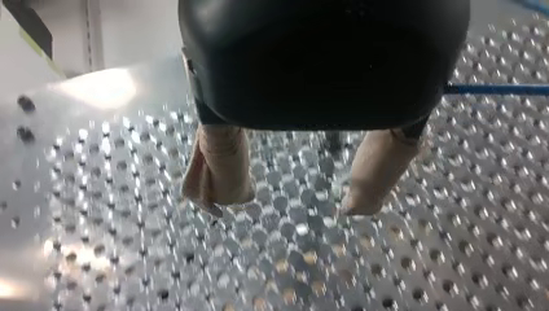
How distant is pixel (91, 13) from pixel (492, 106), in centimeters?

around 133.7 centimeters

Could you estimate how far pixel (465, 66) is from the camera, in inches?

around 12.6 inches

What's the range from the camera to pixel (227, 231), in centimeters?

around 27.6 centimeters

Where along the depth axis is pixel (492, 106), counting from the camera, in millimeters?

around 303 millimeters

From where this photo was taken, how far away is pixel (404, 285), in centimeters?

around 25.3 centimeters

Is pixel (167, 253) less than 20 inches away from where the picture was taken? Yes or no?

yes

